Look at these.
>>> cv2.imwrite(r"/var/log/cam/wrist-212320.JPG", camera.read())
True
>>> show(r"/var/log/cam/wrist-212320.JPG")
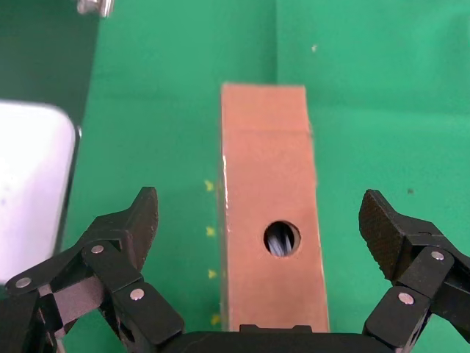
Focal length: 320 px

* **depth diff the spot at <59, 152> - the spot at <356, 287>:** 78mm
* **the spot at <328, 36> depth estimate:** 498mm
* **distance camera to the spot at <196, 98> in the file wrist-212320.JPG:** 479mm
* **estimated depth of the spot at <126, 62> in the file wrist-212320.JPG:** 502mm
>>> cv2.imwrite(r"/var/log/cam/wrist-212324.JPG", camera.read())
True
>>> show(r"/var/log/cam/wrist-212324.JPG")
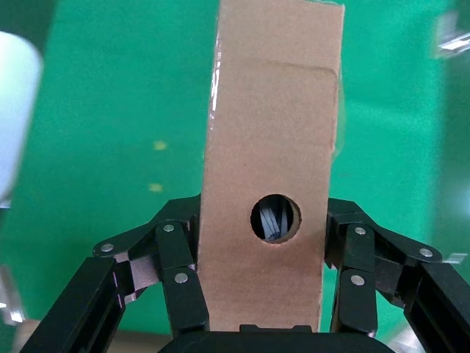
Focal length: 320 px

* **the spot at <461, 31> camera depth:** 527mm
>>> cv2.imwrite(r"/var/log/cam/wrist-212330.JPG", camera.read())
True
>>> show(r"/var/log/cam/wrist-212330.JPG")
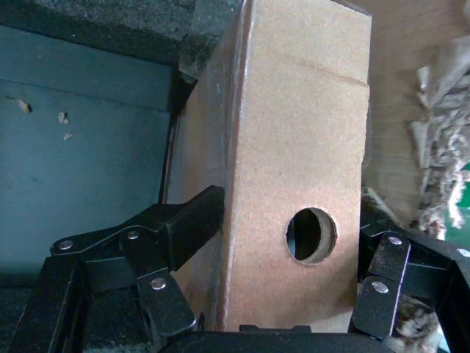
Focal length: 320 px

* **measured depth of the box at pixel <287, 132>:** 115mm
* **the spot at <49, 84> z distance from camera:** 254mm
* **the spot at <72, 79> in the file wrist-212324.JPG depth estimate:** 479mm
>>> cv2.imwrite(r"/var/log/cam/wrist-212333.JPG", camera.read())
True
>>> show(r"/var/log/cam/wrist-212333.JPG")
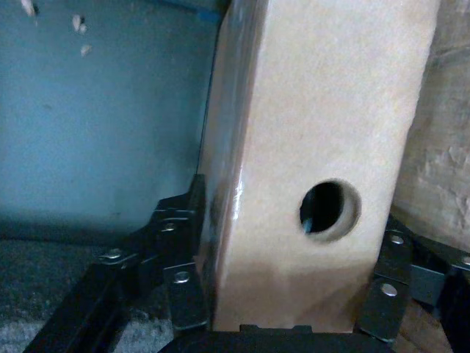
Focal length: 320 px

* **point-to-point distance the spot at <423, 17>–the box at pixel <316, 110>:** 41mm
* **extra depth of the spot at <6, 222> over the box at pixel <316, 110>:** 124mm
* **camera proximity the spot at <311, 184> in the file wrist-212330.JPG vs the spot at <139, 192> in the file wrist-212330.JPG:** The spot at <311, 184> in the file wrist-212330.JPG
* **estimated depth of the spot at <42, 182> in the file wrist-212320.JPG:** 468mm
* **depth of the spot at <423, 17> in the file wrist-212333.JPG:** 91mm
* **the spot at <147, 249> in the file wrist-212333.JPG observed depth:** 107mm
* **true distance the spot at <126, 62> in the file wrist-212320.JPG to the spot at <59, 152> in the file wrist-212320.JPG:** 170mm
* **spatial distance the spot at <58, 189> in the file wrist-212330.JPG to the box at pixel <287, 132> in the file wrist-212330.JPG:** 233mm
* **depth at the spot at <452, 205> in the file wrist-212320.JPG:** 423mm
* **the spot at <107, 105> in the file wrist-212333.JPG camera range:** 214mm
